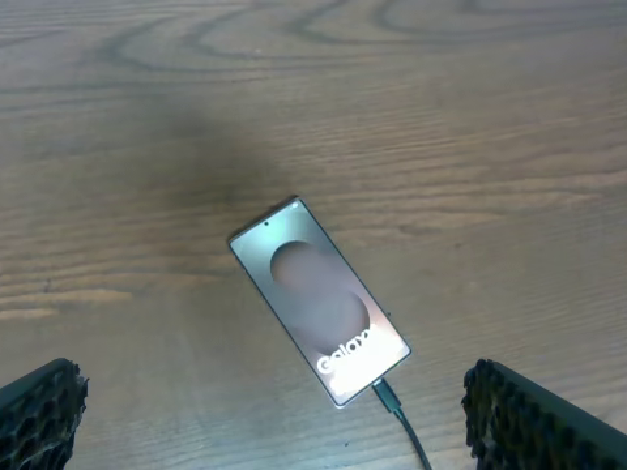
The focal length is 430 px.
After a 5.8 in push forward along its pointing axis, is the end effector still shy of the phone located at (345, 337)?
Yes
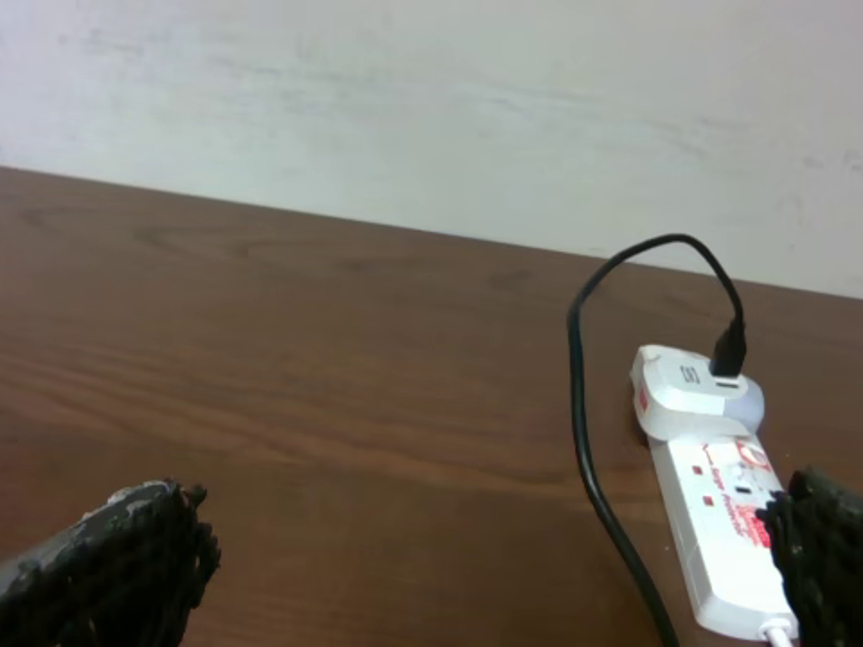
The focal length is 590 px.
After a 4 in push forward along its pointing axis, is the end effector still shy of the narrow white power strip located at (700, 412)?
Yes
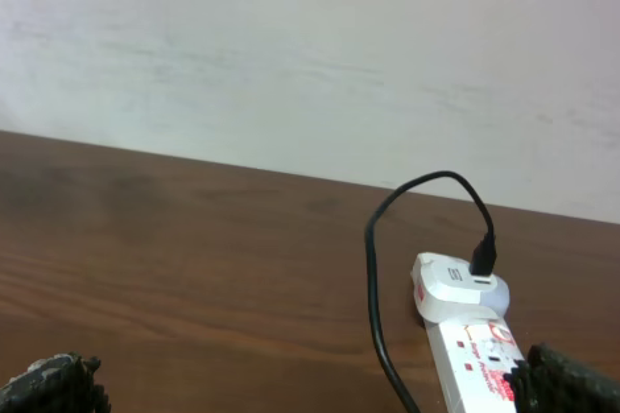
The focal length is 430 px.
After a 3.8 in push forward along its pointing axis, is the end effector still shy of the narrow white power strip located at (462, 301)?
Yes
